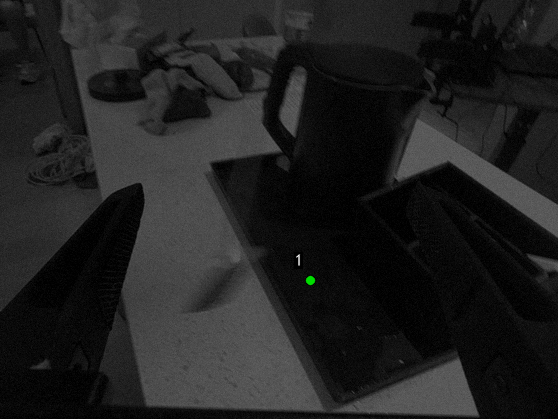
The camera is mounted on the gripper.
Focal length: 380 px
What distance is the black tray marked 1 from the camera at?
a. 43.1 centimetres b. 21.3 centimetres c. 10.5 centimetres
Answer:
a.
